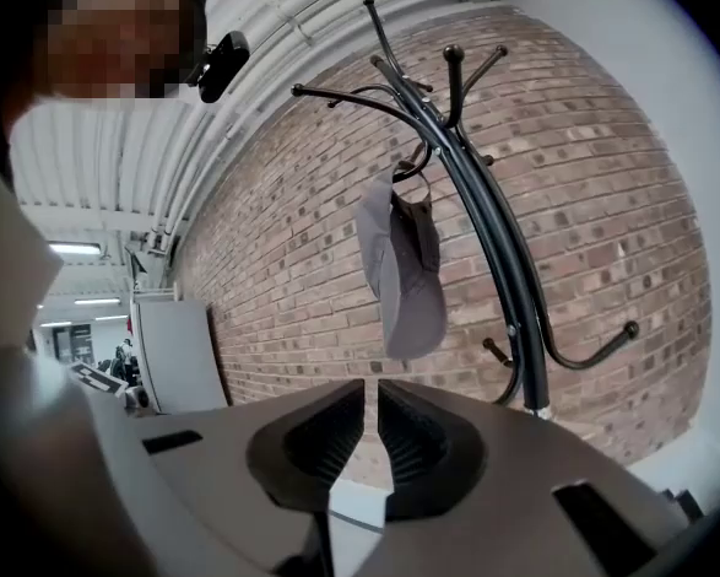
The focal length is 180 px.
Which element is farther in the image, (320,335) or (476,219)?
(320,335)

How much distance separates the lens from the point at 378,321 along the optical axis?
1.906 ft

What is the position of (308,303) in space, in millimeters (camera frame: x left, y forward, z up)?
(207, 730, -62)

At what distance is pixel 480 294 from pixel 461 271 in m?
0.077

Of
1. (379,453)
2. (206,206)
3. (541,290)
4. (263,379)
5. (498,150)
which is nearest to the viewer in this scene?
(541,290)

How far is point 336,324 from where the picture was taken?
66.3 cm

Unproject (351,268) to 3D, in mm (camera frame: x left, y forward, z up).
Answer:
(30, 627, 69)

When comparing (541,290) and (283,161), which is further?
(283,161)

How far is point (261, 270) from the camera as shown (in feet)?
2.914

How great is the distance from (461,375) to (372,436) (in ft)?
1.398

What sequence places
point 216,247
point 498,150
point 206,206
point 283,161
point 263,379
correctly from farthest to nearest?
point 206,206 → point 216,247 → point 263,379 → point 283,161 → point 498,150

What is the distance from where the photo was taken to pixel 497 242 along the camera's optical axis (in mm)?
180

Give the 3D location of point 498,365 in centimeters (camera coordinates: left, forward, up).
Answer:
(-37.2, 40.6, -21.2)

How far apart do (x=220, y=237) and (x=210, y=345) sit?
32.09 inches

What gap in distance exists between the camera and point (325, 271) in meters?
0.682

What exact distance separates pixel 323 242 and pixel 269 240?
36.1cm

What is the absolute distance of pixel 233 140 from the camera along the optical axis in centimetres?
106.8

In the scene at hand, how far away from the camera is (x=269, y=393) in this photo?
2.994 ft

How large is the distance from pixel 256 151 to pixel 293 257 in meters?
0.890

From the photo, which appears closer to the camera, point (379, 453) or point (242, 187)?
point (379, 453)

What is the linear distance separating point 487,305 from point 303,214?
75.0cm

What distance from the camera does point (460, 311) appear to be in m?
0.459

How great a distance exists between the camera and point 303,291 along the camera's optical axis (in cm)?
74.0
